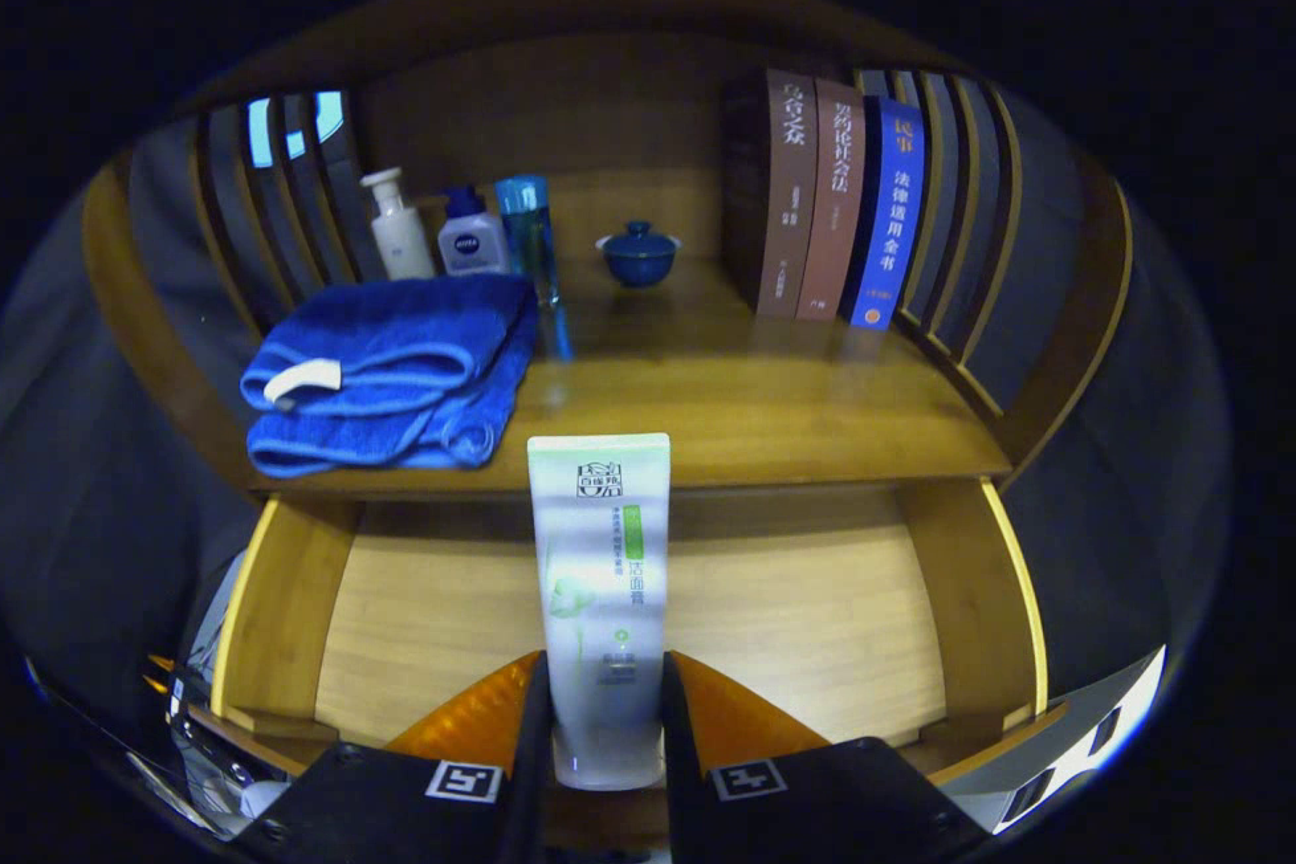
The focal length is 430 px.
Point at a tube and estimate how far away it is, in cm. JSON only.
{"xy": [599, 567], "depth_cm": 12.4}
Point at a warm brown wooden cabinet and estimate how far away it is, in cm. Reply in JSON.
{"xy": [744, 384], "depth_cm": 26.3}
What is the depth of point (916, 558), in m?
0.294
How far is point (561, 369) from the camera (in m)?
0.285
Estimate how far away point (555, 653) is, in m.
0.125
